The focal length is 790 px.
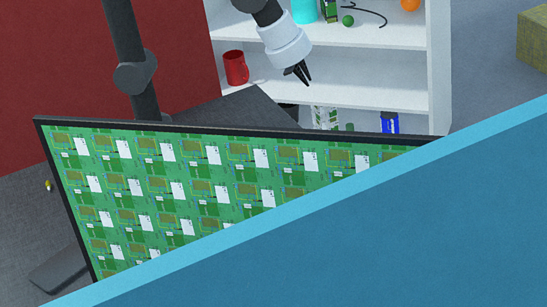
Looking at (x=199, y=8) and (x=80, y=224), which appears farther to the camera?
(x=199, y=8)

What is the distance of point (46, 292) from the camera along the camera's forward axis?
1314 millimetres

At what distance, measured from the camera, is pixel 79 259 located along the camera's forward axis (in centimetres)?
136.3

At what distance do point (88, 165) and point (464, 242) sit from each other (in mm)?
459

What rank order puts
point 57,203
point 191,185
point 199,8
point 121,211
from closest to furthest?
1. point 191,185
2. point 121,211
3. point 57,203
4. point 199,8

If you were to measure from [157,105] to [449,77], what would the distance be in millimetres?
1460

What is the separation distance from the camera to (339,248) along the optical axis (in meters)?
0.568

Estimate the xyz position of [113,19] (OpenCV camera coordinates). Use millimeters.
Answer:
(-301, -253, 1489)

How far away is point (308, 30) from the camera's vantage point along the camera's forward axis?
263.4cm

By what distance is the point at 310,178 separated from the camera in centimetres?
81.9

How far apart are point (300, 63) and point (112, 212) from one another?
671 mm

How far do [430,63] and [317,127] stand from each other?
0.584 metres

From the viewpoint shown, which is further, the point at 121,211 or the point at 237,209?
the point at 121,211

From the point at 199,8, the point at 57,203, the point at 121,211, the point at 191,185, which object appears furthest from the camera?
the point at 199,8

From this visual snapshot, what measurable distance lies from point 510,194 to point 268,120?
105.9 centimetres

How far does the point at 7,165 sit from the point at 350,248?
1556 millimetres

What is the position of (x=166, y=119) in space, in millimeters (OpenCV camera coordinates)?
(-222, -71, 1651)

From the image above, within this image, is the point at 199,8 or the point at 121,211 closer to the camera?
the point at 121,211

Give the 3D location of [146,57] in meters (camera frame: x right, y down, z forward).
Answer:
(-0.252, -0.190, 1.571)

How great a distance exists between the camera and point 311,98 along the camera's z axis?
2727mm

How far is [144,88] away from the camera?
1.556 metres

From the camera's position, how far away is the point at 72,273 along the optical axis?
1336 millimetres

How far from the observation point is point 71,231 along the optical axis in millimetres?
1445
